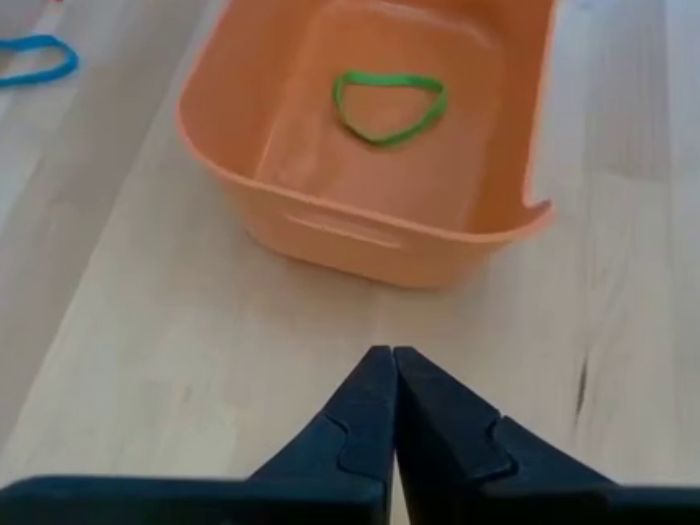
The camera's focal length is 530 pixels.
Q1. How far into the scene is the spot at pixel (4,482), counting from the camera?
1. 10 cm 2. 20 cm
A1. 2.

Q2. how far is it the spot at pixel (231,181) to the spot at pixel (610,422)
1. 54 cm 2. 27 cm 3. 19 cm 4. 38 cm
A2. 3.

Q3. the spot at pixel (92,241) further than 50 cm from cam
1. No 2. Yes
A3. 1.

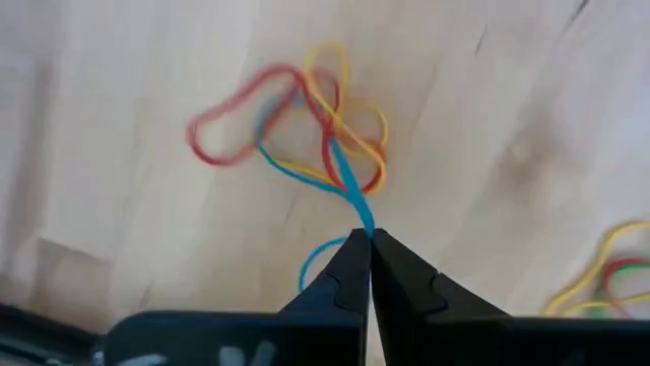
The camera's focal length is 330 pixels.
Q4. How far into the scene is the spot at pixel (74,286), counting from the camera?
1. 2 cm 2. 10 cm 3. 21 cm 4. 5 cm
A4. 3.

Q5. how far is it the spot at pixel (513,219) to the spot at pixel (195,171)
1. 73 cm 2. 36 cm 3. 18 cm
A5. 3.

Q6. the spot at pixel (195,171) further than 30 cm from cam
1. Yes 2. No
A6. 2.

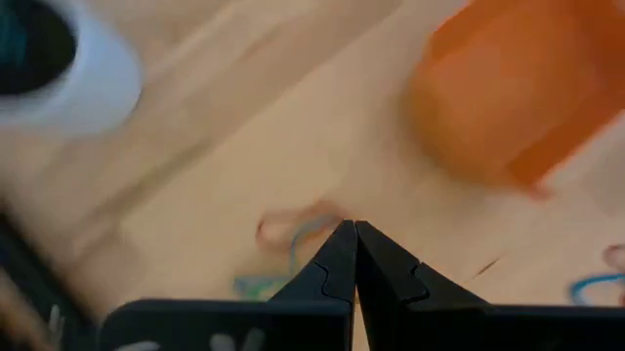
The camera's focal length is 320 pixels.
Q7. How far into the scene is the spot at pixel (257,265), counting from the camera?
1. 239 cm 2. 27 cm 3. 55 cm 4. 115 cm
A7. 2.

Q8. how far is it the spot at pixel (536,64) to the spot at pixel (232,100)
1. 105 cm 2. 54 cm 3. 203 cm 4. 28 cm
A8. 4.

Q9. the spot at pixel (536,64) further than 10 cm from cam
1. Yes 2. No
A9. 1.

